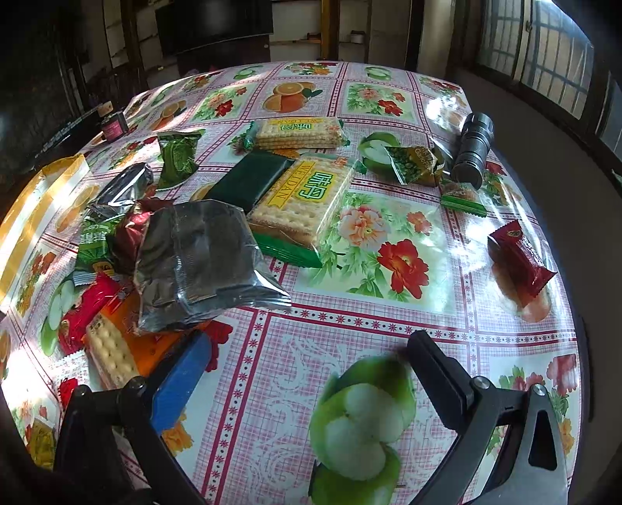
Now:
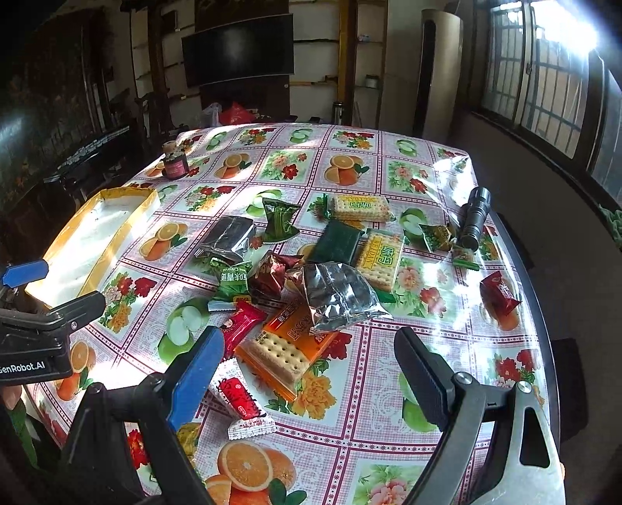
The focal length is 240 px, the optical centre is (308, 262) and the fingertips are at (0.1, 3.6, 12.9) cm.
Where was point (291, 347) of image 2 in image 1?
[123, 345]
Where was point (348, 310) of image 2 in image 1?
[184, 290]
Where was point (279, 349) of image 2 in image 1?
[111, 346]
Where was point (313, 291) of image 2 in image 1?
[145, 255]
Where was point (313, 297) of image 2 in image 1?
[143, 264]
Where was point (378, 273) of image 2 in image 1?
[292, 214]
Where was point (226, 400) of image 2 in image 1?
[62, 410]
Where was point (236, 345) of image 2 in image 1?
[83, 334]
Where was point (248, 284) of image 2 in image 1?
[107, 246]
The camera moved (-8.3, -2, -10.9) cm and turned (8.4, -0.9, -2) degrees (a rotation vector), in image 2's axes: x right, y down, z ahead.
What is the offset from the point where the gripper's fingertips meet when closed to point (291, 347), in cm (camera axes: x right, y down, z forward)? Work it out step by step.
In image 1: (123, 345)
Lens distortion: too large to triangulate
Depth ~ 19.6 cm
Right of the camera ~ -1.4 cm
Down from the camera ~ 7.3 cm
Offset = (right, down, depth) - fingertips = (-1.4, 7.3, 19.6) - (0.1, 3.6, 12.9) = (-1.5, 3.7, 6.7) cm
Between the fingers? no
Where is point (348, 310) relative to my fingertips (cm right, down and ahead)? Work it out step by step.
In image 1: (184, 290)
Lens distortion: significant, but it mostly cancels in the depth
With the camera's turn undone = (184, 290) rotated by (-8.4, 0.9, 2) degrees = (184, 322)
Shift in x = 184 - 348 = -164 px
Pixels from centre = 184 - 308 = -124 px
Depth = (focal length * move right - pixels from centre * move ahead) / shift = (240 * (-8.3) - (-124) * (-10.9)) / (-164) = (-1992 - 1351.6) / (-164) = -3343.6 / (-164) = 20.4 cm
Right of the camera ~ 3.5 cm
Down from the camera ~ 4.2 cm
Offset = (right, down, depth) - fingertips = (3.5, 4.2, 20.4) - (0.1, 3.6, 12.9) = (3.4, 0.6, 7.5) cm
Between the fingers? no
